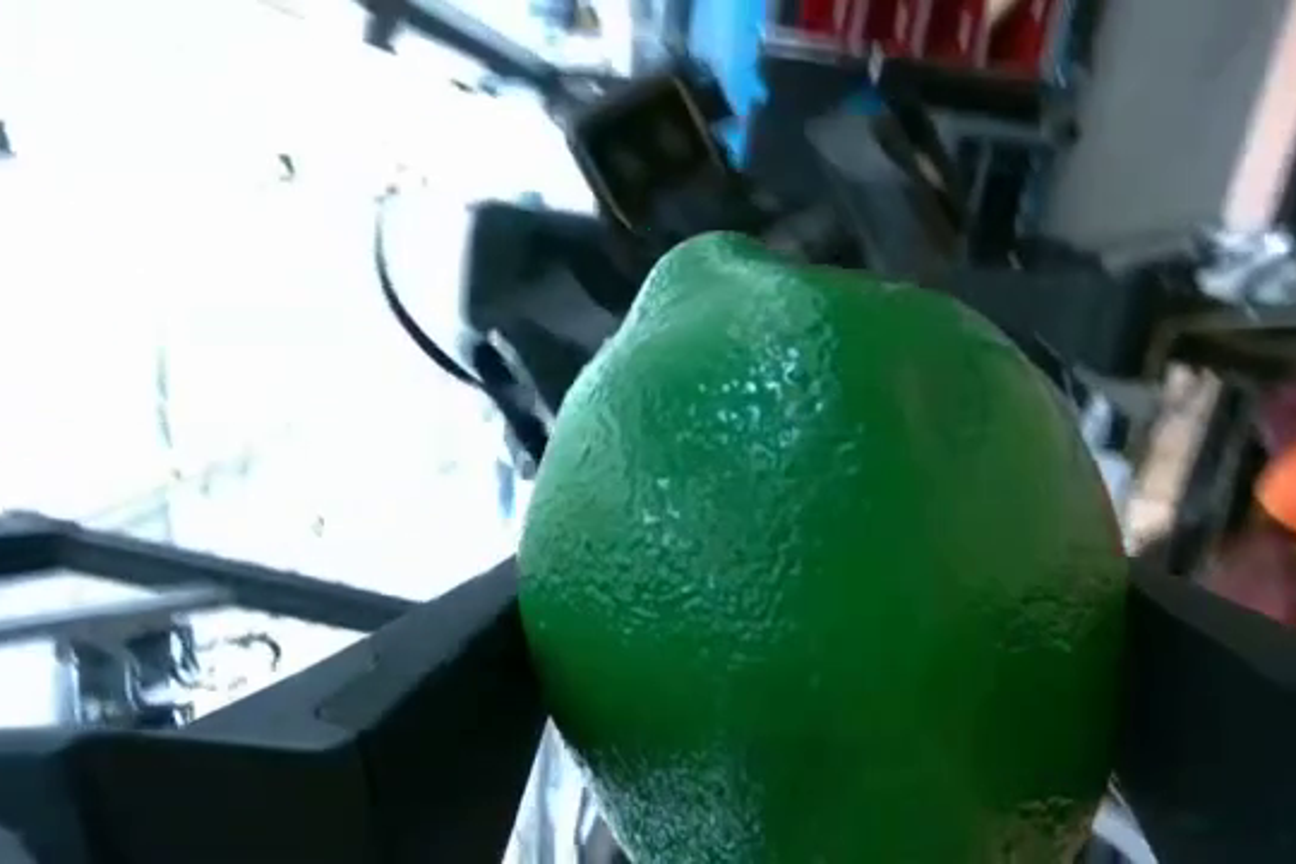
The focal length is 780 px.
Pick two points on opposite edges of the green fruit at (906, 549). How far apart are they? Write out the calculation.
Real size: about 6.3 cm
Edges: (522, 549), (1119, 549)
Apparent size = 1119 - 522 = 597 px
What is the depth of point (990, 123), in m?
3.955
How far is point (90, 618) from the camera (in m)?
0.623
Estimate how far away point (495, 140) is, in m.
3.894
